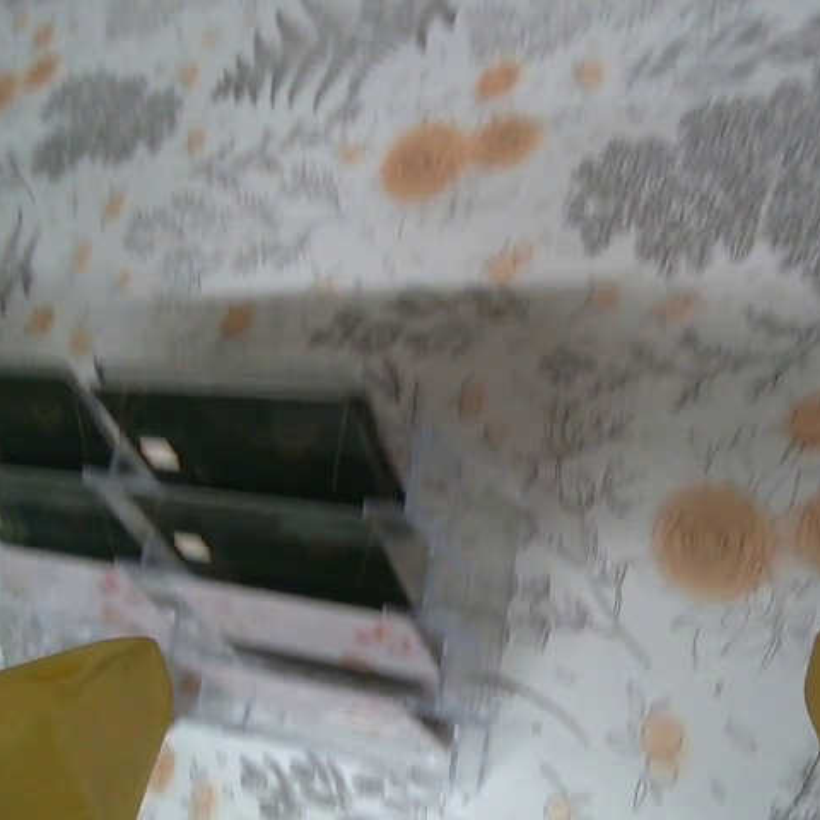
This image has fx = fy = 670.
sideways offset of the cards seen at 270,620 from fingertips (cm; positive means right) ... -6.5
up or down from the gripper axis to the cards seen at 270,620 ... down
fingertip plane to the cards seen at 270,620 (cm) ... 9.0
